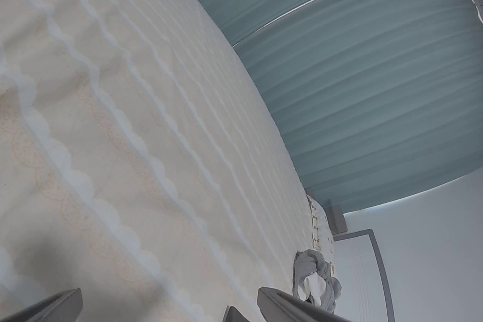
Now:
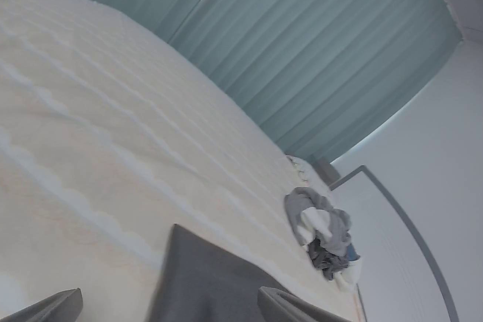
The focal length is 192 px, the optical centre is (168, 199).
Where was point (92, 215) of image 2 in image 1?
[191, 311]
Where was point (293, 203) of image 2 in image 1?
[302, 265]
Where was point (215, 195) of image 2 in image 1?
[255, 270]
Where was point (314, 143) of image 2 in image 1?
[335, 190]
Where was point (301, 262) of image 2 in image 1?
hidden
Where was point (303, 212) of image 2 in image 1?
[307, 277]
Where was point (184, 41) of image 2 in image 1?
[246, 51]
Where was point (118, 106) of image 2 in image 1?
[209, 180]
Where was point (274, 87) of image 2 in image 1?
[318, 127]
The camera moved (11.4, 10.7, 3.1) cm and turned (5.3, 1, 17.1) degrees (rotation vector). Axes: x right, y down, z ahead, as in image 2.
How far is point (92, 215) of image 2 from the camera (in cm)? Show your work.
Match in image 1: (191, 311)
Lens distortion: too large to triangulate
Depth ≈ 13.8 cm
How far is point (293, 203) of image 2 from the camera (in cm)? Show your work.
Match in image 1: (302, 265)
Lens distortion: too large to triangulate
Depth ≈ 45.4 cm
